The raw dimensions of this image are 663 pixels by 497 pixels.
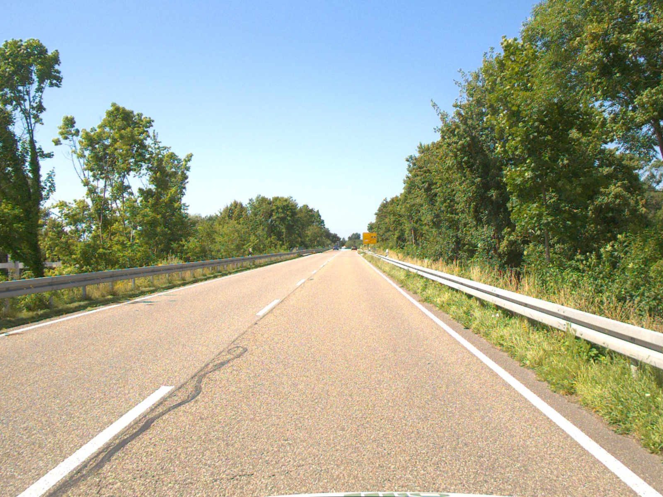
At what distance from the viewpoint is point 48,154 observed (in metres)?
34.3

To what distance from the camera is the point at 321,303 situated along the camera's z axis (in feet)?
58.9

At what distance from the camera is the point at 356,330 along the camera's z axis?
12.2 m

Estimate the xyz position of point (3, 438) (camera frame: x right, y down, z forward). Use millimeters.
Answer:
(-2605, 1440, 5442)

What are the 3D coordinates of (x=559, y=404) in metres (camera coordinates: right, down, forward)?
(2.23, 1.46, 6.46)

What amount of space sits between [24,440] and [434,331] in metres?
7.92

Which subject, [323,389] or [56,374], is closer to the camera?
[323,389]

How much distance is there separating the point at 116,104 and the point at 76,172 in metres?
4.79

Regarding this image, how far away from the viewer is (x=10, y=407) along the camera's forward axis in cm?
650

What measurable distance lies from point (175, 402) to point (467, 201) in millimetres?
27065

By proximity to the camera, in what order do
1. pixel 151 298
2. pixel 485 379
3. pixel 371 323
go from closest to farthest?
pixel 485 379 → pixel 371 323 → pixel 151 298

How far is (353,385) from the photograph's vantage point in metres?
7.43

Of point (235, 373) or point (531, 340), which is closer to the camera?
point (235, 373)

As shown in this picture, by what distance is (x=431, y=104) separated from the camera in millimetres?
30682

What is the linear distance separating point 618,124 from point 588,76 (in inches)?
46.9

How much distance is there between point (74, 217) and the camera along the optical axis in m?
42.3

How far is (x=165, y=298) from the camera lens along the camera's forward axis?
1942 cm

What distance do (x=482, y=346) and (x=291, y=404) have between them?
464 cm

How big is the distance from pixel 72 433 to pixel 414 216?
6101cm

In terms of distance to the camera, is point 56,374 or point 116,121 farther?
point 116,121

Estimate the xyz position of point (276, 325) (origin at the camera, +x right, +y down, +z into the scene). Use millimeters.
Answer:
(-1057, 1418, 12946)

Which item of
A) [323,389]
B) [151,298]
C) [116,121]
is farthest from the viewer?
[116,121]

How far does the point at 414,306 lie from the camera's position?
1719cm
